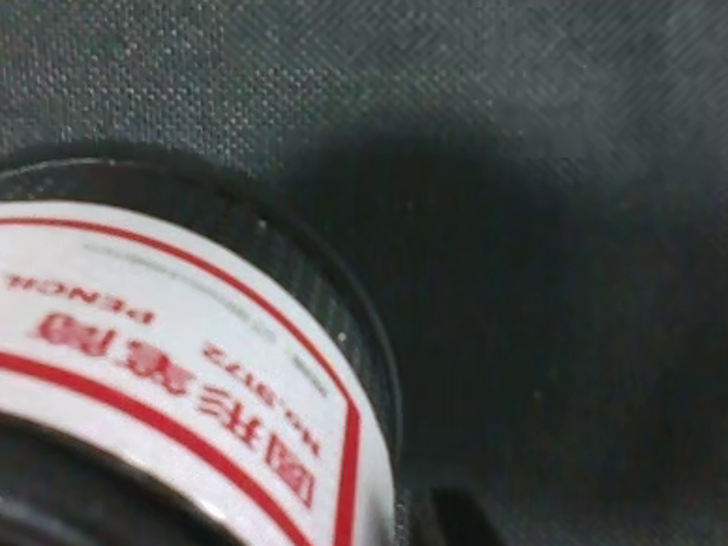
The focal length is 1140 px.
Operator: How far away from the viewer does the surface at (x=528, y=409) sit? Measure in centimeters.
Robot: Looks like 24.9 cm.
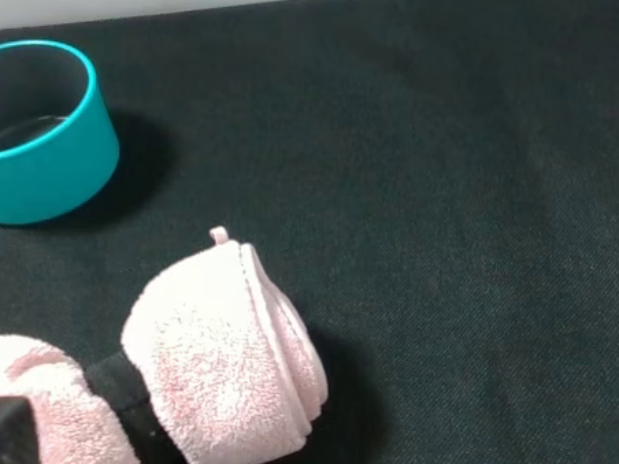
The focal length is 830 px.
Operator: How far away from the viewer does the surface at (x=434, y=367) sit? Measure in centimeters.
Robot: Looks like 43.0 cm.
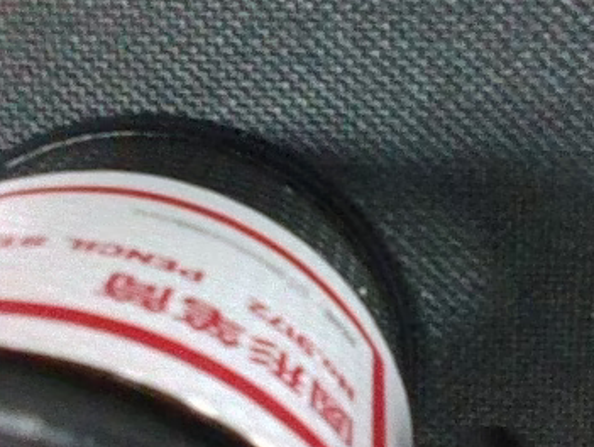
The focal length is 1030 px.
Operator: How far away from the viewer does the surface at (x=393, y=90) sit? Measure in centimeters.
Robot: Looks like 15.1 cm.
